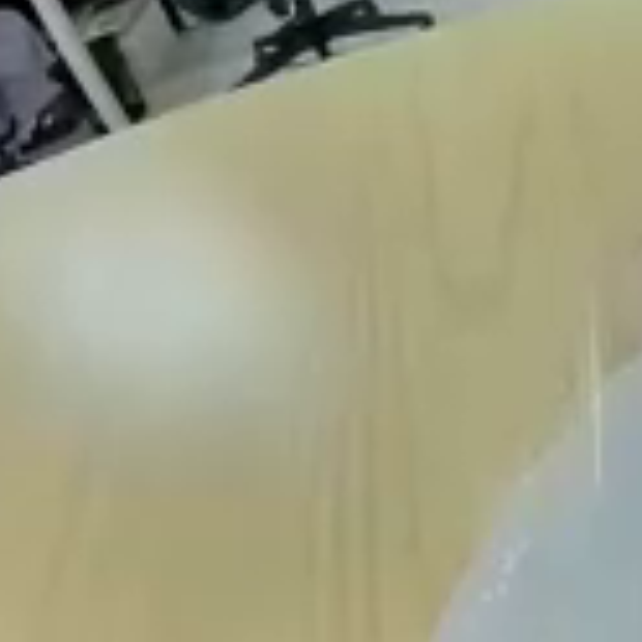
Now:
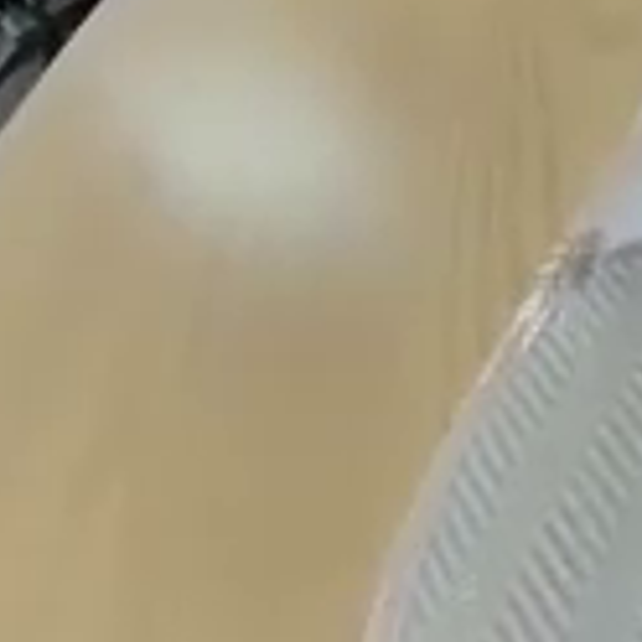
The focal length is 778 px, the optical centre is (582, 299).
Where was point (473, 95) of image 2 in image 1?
[316, 397]
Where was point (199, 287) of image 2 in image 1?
out of view
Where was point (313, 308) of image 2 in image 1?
out of view
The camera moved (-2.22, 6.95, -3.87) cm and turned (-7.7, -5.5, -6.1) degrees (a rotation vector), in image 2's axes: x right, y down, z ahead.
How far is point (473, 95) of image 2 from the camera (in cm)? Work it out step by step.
Match in image 1: (316, 397)
Lens distortion: too large to triangulate
Estimated depth ≈ 29.6 cm
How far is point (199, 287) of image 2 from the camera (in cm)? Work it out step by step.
Match in image 1: out of view, so can't triangulate
Estimated depth ≈ 26.0 cm
